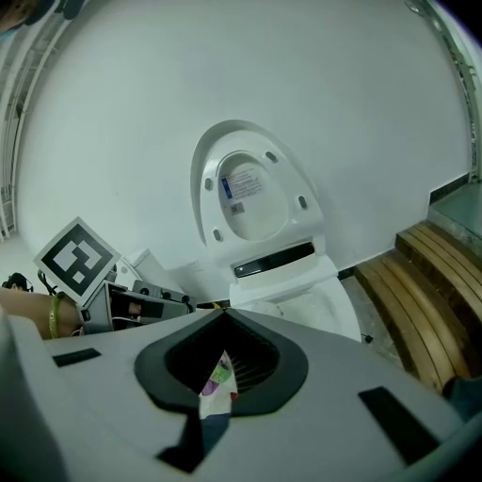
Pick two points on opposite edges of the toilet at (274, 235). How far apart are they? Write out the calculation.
True span: about 39.7 cm
Edge pixels: (209, 256), (323, 221)
Span in the image = sqrt((323 - 209)^2 + (256 - 221)^2) = 119 px
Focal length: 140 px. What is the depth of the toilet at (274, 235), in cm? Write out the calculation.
Distance = focal length * true span / span in the image = 140 * 39.7 / 119 = 46.7 cm
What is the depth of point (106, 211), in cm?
74.5
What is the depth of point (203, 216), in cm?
48.8
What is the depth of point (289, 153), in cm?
39.9
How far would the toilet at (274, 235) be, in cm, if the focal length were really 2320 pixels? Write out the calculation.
Distance = focal length * true span / span in the image = 2320 * 39.7 / 119 = 774.0 cm
